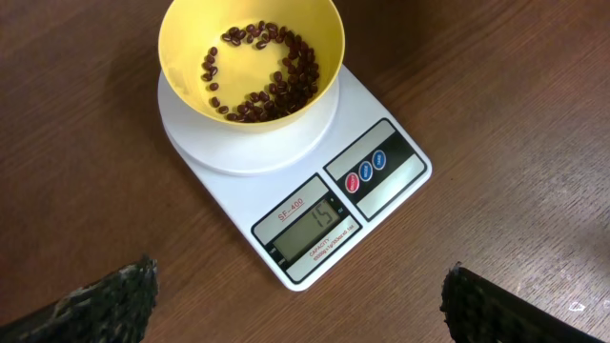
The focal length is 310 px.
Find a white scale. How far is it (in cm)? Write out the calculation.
Position in the image: (308, 181)
Edges: (214, 198), (355, 78)
Apparent size = √((355 - 214)² + (198 - 78)²) = 185 px
Physical size ≈ 15.1 cm
Depth = focal length · physical size / apparent size = 310 · 15.1 / 185 = 25.3 cm
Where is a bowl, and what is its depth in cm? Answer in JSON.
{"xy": [197, 19], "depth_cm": 21.9}
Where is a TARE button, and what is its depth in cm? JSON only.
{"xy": [379, 155], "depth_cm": 24.9}
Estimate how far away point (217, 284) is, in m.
0.245
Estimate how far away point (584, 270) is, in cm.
25.1
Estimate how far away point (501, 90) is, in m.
0.285
